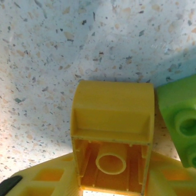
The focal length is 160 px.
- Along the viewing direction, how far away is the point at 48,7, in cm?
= 6.8
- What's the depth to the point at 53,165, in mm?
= 73
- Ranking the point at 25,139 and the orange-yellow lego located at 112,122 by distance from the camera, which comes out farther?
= point at 25,139
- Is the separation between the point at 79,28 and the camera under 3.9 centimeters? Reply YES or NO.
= NO
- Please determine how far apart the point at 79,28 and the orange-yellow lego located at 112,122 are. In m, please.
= 0.042
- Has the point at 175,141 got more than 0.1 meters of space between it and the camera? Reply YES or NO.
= NO
